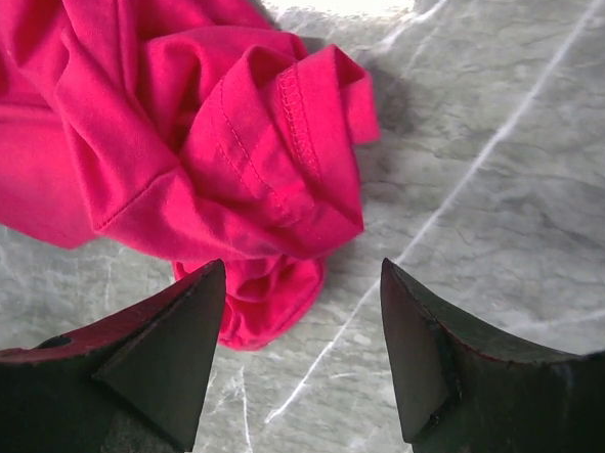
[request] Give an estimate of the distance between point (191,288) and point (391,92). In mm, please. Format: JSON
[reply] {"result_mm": 115}
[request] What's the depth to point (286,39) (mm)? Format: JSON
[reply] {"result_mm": 154}
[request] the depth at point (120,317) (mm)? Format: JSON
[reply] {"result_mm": 93}
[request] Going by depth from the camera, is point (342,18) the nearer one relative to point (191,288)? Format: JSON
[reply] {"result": false}
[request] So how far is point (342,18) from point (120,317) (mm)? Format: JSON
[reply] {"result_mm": 141}
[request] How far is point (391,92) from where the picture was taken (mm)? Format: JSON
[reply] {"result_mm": 168}
